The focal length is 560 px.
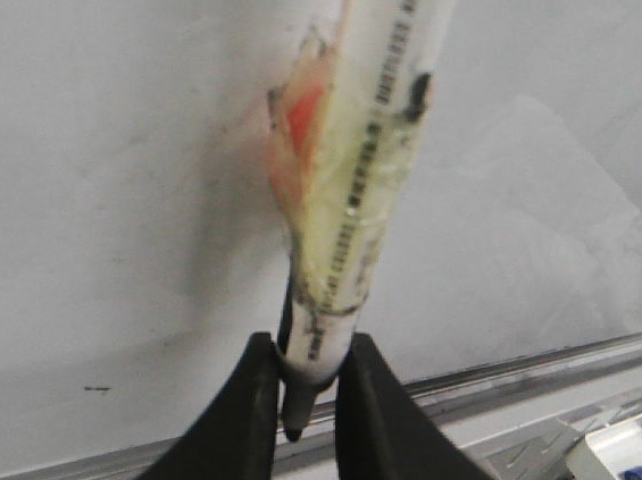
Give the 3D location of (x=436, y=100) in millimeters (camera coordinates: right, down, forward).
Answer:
(23, -28, 111)

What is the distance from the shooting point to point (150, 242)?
0.329 ft

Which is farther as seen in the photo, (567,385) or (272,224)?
(567,385)

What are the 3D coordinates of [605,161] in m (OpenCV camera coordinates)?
(0.080, -0.022, 0.160)

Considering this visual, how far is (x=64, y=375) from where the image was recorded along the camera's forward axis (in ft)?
0.369

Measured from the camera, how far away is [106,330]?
0.361 ft

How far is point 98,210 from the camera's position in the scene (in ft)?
0.298

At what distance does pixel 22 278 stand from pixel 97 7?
0.155 ft

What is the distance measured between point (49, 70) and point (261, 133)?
0.113 ft

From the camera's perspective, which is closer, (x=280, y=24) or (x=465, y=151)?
(x=280, y=24)

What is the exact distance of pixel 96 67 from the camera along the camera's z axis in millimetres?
76

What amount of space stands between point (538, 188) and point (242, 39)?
0.101 metres

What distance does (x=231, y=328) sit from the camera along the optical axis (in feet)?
0.422

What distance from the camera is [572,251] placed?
191mm

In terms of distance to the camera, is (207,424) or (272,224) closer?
(207,424)

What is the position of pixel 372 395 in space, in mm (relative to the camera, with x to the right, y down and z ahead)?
(8, 24, 88)

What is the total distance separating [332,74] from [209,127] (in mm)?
27

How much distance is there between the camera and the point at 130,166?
8.8cm

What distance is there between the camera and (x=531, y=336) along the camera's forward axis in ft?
0.747

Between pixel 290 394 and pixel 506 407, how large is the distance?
21.3 cm

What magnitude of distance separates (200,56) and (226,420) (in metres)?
0.053

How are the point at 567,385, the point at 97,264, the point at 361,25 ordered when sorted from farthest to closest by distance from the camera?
the point at 567,385 → the point at 97,264 → the point at 361,25

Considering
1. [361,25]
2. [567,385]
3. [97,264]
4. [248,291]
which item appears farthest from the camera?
[567,385]
